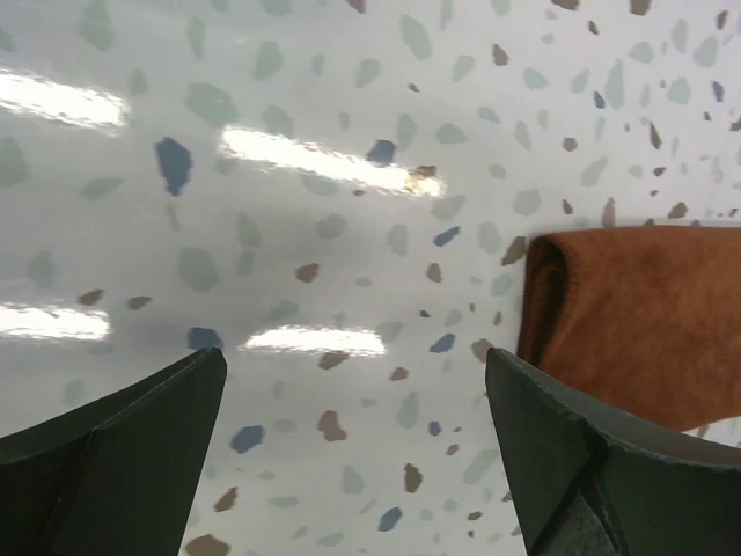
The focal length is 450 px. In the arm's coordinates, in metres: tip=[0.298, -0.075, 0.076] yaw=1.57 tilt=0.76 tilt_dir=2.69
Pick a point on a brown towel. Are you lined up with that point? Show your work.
Brown towel: at (631, 312)
Going straight down, the gripper lands at: (302, 312)
Offset right in the image: about 0.203 m
Offset up in the image: about -0.016 m
Image right, in the arm's axes = (cos(yaw), sin(yaw)) = (cos(1.57), sin(1.57)) = (0.001, 1.000)
Image up, in the arm's axes = (-sin(yaw), cos(yaw)) = (-1.000, 0.001)
Move = offset right * image right + offset up * image up = 0.203 * (0.001, 1.000) + (-0.016) * (-1.000, 0.001) = (0.016, 0.203) m
Goal = tip + move = (0.298, -0.075) + (0.016, 0.203) = (0.314, 0.128) m
Length of the move = sqrt(0.016^2 + 0.203^2) = 0.204 m
Lined up (within 0.02 m)? 0.204 >= 0.02, so no
